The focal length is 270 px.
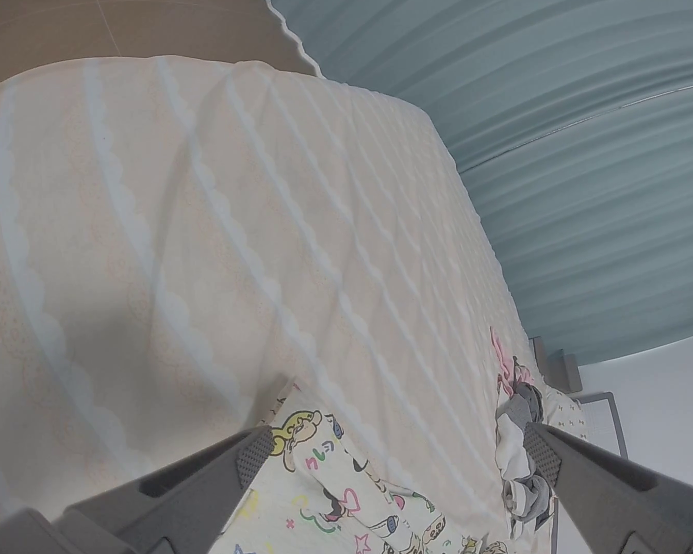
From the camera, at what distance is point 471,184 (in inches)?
50.06

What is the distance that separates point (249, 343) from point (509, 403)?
66.0 cm

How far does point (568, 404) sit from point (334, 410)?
170.5 centimetres

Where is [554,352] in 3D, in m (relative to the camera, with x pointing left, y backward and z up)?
(-1.569, -1.598, -0.569)

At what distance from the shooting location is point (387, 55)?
1.14 metres

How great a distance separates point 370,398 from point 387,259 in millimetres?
197

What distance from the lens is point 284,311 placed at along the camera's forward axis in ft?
0.76

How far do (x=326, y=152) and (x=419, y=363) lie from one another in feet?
1.07

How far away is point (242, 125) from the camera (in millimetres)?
262

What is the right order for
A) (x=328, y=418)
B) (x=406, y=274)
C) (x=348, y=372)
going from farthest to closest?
(x=406, y=274), (x=348, y=372), (x=328, y=418)

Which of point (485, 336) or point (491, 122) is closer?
point (485, 336)

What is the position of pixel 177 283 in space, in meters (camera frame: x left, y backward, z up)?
(0.117, -0.174, -0.003)

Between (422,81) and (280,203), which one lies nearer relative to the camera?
(280,203)

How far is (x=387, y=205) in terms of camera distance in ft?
1.45

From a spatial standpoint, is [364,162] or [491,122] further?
[491,122]

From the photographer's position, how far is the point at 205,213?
0.680ft

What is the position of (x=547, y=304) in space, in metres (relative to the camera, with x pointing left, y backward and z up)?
(-1.292, -1.417, -0.165)

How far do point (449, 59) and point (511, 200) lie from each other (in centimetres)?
78.3

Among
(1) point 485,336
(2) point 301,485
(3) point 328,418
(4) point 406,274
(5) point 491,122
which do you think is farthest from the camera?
(5) point 491,122

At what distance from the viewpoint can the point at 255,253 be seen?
23.0 centimetres

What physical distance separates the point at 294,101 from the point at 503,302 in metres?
1.00

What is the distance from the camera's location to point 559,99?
33.91 inches

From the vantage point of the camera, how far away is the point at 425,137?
2.721ft
